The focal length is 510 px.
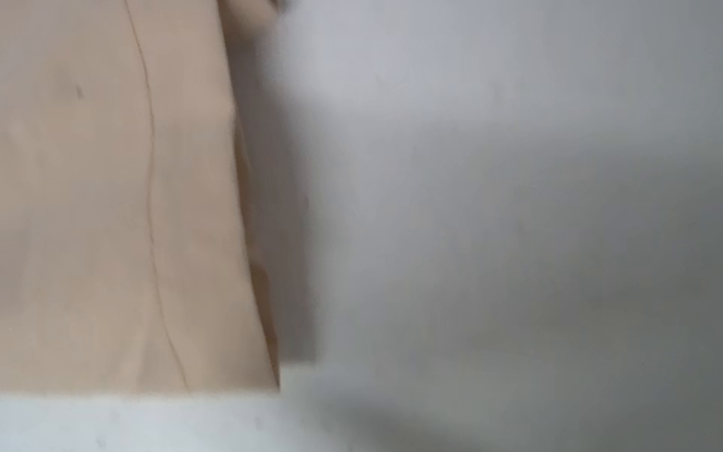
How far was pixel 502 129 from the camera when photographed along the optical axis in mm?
134

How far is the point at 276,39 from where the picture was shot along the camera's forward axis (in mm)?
144

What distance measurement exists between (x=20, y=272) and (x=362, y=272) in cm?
9.4

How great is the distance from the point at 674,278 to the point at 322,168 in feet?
0.28

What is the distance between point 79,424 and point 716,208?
0.17 meters

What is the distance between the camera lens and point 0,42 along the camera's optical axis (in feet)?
0.48

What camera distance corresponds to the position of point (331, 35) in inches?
5.61

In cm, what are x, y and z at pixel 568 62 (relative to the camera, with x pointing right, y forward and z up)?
(4.7, 13.4, 3.5)

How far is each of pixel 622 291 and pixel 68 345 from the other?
0.457 feet

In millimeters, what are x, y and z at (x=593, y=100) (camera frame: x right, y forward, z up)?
(52, 131, 26)

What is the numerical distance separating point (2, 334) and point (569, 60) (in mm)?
161

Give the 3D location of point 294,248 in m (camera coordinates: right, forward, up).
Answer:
(-0.019, 0.137, -0.006)

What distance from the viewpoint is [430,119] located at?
0.14 m

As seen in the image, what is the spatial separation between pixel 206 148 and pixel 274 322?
46 mm

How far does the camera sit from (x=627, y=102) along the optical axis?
13.0 centimetres

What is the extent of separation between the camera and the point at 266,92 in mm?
142

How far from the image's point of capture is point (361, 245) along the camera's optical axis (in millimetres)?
135

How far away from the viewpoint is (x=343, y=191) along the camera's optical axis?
137 mm
